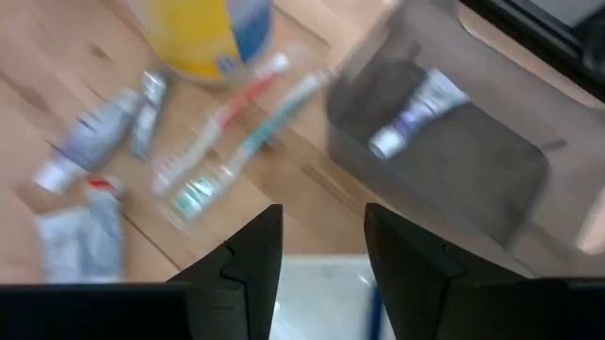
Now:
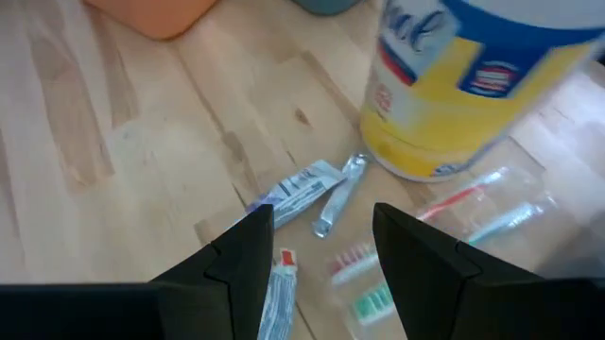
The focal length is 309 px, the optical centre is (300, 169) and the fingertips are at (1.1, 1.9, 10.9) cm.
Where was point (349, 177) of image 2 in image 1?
[151, 97]
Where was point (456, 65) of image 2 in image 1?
out of view
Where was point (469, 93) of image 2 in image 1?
out of view
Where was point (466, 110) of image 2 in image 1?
out of view
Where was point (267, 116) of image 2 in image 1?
[62, 60]
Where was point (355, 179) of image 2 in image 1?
[159, 98]
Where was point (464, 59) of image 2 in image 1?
out of view
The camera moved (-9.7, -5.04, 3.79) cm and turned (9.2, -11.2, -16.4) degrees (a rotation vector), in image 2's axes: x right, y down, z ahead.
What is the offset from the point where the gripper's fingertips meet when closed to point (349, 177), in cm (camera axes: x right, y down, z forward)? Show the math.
Same point in image 1: (151, 97)
Lens distortion: small
Corrected for the turn = (151, 97) rotated by (-9.2, 11.2, 16.4) degrees = (239, 123)
Shift in x = 239 - 349 = -110 px
Pixels from centre = 239 - 300 = -61 px
Depth = (focal length * move right - pixels from centre * move ahead) / shift = (309 * (-9.7) - (-61) * 3.79) / (-110) = (-2997.3 - (-231.19)) / (-110) = -2766.11 / (-110) = 25.1 cm
Right of the camera = (x - centre x) * depth / focal length = (349 - 300) * 25.1 / 309 = 4.0 cm
Down from the camera = (y - centre y) * depth / focal length = (177 - 169) * 25.1 / 309 = 0.6 cm
From the fingertips = (right, down, depth) - fingertips = (4.0, 0.6, 25.1) - (1.1, 1.9, 10.9) = (2.9, -1.3, 14.2) cm
Between the fingers? no
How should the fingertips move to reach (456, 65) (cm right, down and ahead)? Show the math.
Same point in image 1: out of view, so can't triangulate
Estimated depth ~ 13.7 cm
Right of the camera = (x - centre x) * depth / focal length = (456 - 300) * 13.7 / 309 = 6.9 cm
Down from the camera = (y - centre y) * depth / focal length = (65 - 169) * 13.7 / 309 = -4.6 cm
From the fingertips = (right, down, depth) - fingertips = (6.9, -4.6, 13.7) - (1.1, 1.9, 10.9) = (5.8, -6.5, 2.8) cm
Between the fingers? no
